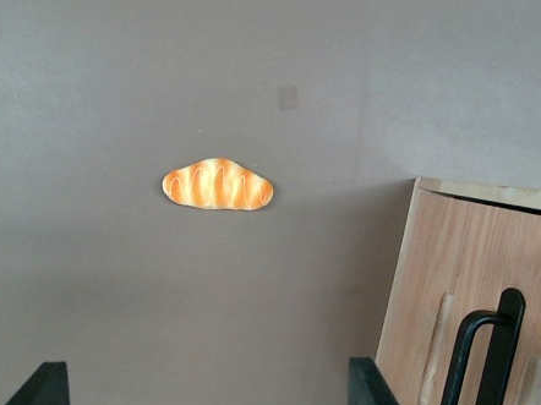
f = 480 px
black handle pixel: 498,368
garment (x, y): not in view
